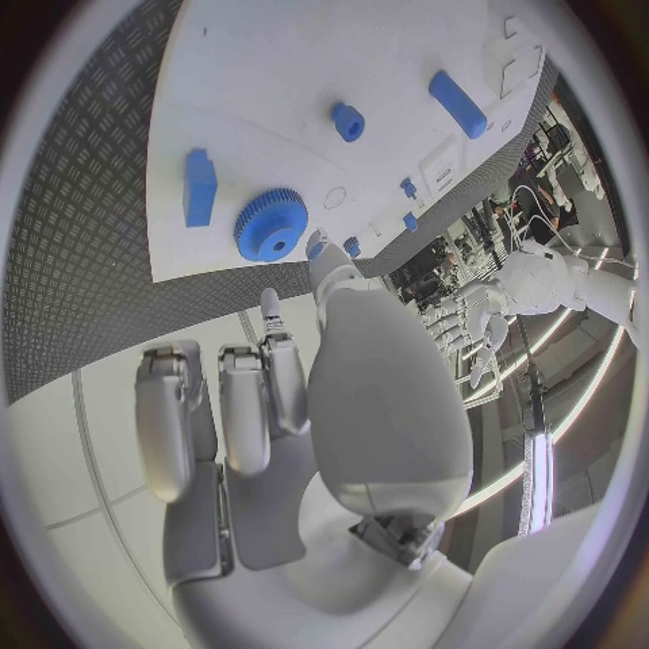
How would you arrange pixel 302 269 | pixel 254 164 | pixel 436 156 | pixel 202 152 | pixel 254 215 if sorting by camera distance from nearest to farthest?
pixel 202 152 < pixel 254 164 < pixel 254 215 < pixel 436 156 < pixel 302 269

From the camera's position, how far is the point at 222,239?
129mm

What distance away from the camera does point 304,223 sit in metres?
0.148

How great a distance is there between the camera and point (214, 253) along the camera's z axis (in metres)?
0.136

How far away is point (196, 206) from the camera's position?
65mm

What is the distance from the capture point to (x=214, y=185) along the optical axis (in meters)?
0.062

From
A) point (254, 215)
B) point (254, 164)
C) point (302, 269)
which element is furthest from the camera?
point (302, 269)

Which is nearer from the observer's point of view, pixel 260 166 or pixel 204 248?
pixel 260 166

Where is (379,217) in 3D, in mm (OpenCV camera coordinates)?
(89, -125, 237)

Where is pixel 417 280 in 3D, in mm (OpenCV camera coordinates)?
(1013, -360, 1673)

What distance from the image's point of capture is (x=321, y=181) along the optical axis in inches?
5.17

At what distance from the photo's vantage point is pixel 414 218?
26.8 cm

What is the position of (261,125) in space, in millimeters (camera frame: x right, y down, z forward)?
(-29, -83, 70)

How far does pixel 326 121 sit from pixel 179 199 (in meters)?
0.095

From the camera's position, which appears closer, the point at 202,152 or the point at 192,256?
the point at 202,152

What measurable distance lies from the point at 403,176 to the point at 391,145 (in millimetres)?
63

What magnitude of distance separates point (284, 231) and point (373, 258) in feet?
1.098

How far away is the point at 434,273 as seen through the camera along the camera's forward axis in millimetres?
1521

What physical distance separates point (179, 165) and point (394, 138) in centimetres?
15.7

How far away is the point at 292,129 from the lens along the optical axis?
3.13 inches

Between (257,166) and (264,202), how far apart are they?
0.84 inches

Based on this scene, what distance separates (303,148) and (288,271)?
6.60 inches

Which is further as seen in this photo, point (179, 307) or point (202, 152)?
point (179, 307)
